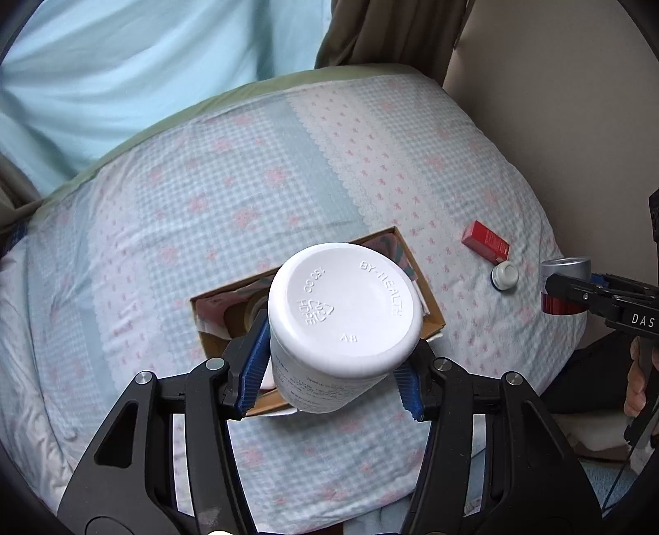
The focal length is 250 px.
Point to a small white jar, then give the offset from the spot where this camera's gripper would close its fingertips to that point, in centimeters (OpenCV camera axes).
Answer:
(505,275), offset (34.7, 1.1, 28.4)

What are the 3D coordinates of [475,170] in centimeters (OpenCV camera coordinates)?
(36.3, -20.4, 53.7)

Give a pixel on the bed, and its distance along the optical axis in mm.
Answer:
[247, 185], 474 mm

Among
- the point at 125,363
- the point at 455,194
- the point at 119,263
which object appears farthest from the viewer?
the point at 455,194

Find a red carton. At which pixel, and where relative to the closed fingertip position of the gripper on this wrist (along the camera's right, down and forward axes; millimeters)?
(485,242), offset (310, -54, 309)

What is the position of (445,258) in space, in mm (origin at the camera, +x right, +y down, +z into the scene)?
(228, 12, 464)

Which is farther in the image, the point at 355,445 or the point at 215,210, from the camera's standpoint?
the point at 215,210

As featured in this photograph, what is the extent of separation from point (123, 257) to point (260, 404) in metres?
0.406

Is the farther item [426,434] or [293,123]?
[293,123]

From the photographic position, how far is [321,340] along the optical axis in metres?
0.070

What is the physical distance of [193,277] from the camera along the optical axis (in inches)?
16.02

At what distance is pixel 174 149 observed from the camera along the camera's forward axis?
48.8 centimetres

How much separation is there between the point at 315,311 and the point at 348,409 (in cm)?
37.1

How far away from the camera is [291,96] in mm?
564

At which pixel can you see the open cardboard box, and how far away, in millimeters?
(428, 305), 343 millimeters

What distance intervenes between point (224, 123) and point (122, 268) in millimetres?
407

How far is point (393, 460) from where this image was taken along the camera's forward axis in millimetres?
322

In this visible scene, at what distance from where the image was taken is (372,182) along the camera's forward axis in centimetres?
49.9

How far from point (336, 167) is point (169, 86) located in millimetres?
663

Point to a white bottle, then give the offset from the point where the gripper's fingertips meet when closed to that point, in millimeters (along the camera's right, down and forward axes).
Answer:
(342, 313), offset (4, -16, -55)

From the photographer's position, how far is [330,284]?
82mm

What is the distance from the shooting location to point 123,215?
43.0 centimetres
